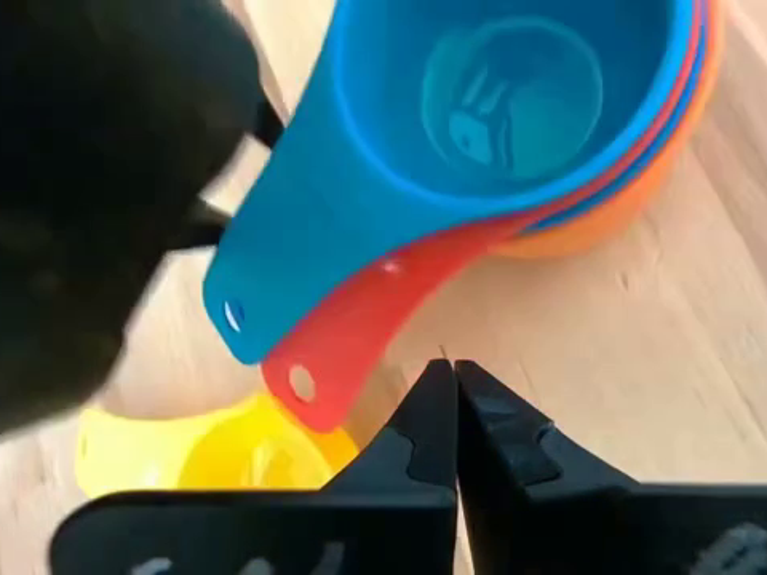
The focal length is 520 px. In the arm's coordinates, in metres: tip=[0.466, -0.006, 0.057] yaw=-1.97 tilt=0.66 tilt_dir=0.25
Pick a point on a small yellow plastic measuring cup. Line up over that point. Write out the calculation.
Small yellow plastic measuring cup: pixel (238, 448)
Where the gripper would land: (519, 375)
Error right in the image ≈ -0.089 m
Error up in the image ≈ -0.025 m
Image right, in the arm's axes = (cos(yaw), sin(yaw)) = (cos(-1.97), sin(-1.97)) = (-0.389, -0.921)
Image up, in the arm's axes = (-sin(yaw), cos(yaw)) = (0.921, -0.389)
Move = error right × image right + error up × image up = -0.089 × (-0.389, -0.921) + (-0.025) × (0.921, -0.389) = (0.012, 0.092) m
Target = tip + move = (0.466, -0.006) + (0.012, 0.092) = (0.478, 0.086) m
Length of the move = √(0.012² + 0.092²) = 0.093 m
Lined up already (within 0.02 m)? 0.093 ≥ 0.02, so no
